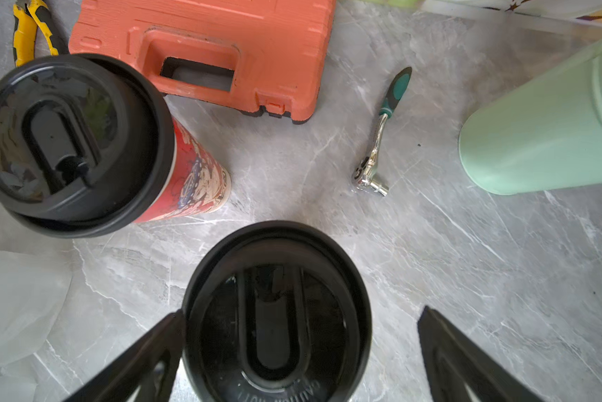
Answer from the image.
Q1. Cutting the photo along a vertical line between the black lid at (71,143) and the mint-green cup, which half, left or right, would the mint-green cup end up in?
A: left B: right
A1. B

Q2. With two side-by-side cameras at this spot, which would have the bigger pixel offset between views: the black lid or the mint-green cup?
A: the black lid B: the mint-green cup
A2. A

Q3. After swapping the black lid with the mint-green cup, is the mint-green cup on the left or right side of the black lid, as seen by the camera?
A: right B: left
A3. B

